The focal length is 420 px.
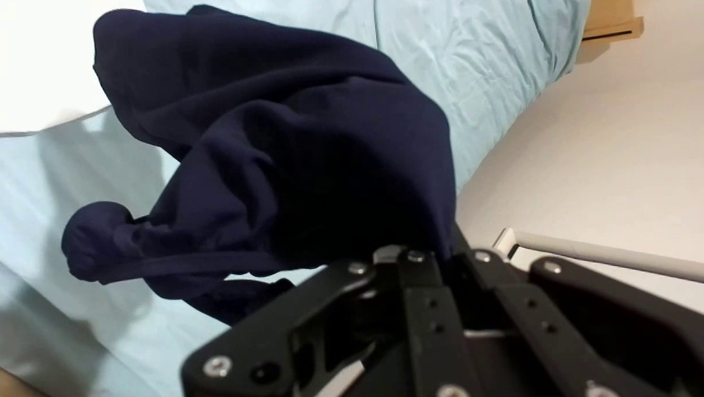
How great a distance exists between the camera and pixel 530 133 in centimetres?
193.9

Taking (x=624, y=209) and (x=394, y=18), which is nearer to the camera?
(x=394, y=18)

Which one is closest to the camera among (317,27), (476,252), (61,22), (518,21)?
(476,252)

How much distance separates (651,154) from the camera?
5.019 ft

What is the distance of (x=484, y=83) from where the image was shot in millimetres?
1304

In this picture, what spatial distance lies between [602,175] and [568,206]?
0.177 meters

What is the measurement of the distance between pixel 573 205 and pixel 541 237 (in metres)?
0.177

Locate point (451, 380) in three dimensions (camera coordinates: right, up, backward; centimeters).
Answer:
(1.7, -3.2, -7.3)

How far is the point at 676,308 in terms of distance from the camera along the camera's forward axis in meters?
0.104

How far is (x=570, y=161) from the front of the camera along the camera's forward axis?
1717mm

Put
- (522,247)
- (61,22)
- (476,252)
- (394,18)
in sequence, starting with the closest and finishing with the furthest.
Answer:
(476,252), (61,22), (394,18), (522,247)

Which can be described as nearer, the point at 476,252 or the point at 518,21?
the point at 476,252

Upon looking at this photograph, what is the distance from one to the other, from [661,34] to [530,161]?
662mm

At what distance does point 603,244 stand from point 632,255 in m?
0.095

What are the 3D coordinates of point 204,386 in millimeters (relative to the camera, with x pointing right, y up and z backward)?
(-28, -36, -81)

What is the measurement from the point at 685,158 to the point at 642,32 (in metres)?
0.563

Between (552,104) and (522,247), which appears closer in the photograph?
(522,247)

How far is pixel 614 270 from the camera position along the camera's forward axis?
1.394 m

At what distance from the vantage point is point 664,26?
1.624m

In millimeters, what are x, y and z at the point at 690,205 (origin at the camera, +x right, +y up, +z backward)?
(1070, -21, -1339)

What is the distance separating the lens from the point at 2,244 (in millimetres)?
558

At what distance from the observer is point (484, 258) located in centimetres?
13.1

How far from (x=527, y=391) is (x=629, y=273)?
1.555 metres
